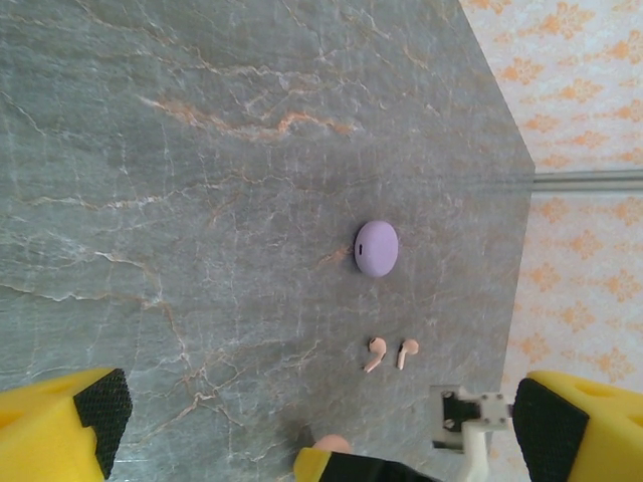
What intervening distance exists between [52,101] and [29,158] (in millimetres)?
26

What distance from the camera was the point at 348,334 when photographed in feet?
1.119

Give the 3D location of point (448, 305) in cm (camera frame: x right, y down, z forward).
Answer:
(16.9, 8.2, 50.4)

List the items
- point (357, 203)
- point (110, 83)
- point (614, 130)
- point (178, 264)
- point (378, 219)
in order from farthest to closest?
1. point (614, 130)
2. point (378, 219)
3. point (357, 203)
4. point (178, 264)
5. point (110, 83)

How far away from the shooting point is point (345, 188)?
0.323 meters

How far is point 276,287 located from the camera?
0.898ft

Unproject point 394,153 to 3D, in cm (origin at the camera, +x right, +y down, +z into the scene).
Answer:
(7.4, -8.5, 37.8)

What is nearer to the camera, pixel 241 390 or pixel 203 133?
pixel 203 133

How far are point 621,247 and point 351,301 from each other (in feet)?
2.150

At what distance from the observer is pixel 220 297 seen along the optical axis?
0.784 feet

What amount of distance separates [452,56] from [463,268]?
26.7 cm

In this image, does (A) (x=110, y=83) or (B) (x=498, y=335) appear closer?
(A) (x=110, y=83)

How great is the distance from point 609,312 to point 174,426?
0.776 meters

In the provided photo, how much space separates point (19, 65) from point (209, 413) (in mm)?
200

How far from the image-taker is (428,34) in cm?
41.1

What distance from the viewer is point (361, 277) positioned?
0.350 meters

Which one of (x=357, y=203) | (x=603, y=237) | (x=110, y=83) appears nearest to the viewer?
(x=110, y=83)

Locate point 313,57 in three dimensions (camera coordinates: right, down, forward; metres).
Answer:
(-0.002, -0.133, 0.284)

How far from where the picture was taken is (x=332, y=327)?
0.324m

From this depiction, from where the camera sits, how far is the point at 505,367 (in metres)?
0.778

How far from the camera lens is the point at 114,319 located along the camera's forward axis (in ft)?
0.630

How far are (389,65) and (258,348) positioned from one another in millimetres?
273
